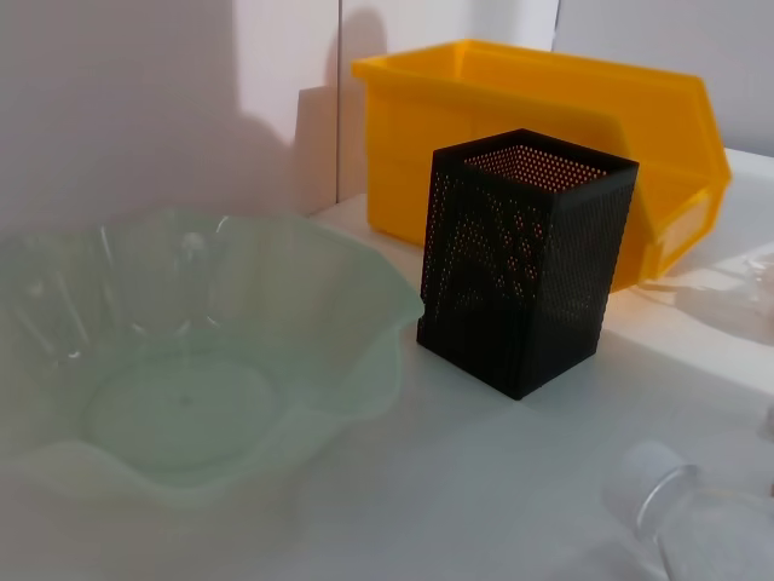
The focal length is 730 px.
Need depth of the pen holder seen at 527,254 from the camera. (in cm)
33.2 centimeters

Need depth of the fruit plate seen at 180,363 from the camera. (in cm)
38.1 centimeters

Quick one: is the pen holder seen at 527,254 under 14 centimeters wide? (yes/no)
yes

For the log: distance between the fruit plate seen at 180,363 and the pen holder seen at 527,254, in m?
0.184 meters

